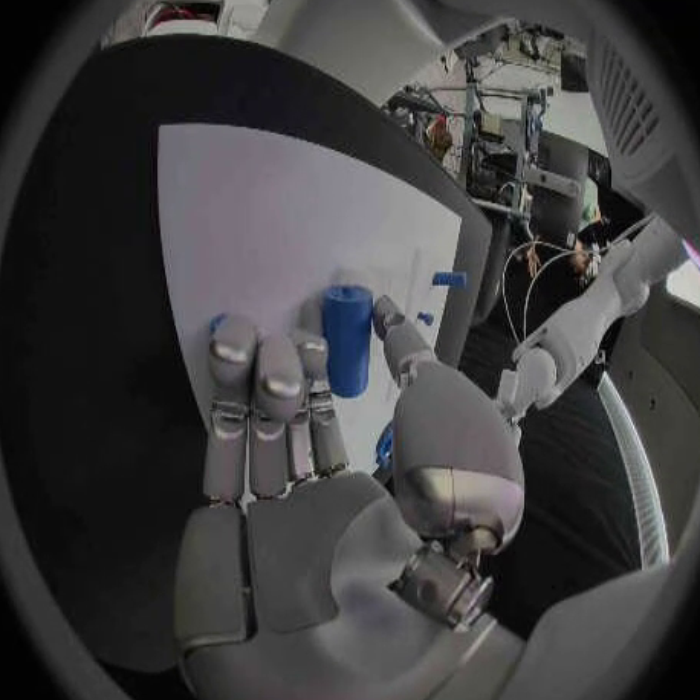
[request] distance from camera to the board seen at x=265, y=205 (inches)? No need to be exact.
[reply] roughly 4 in
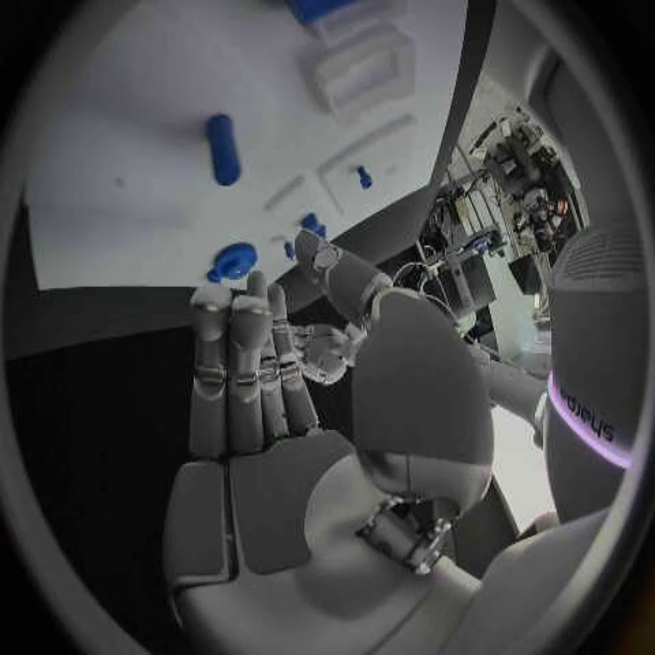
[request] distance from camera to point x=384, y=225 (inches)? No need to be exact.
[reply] roughly 15 in
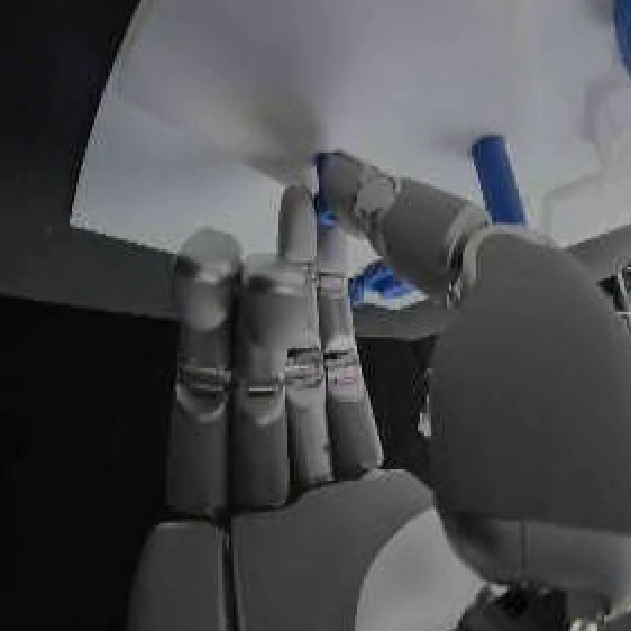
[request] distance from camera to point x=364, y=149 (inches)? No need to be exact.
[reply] roughly 5 in
